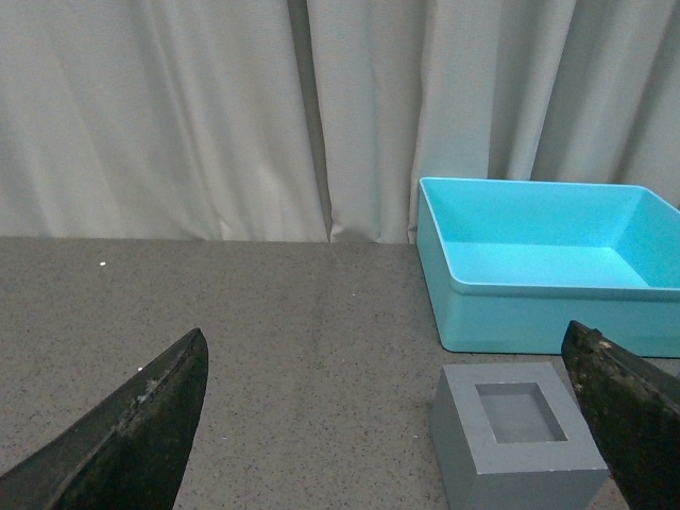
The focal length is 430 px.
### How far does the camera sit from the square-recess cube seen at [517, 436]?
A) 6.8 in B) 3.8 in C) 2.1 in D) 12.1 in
D

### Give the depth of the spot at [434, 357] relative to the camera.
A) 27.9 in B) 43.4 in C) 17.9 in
C

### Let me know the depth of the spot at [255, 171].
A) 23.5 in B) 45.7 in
A

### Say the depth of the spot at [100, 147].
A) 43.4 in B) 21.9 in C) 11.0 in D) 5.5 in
B

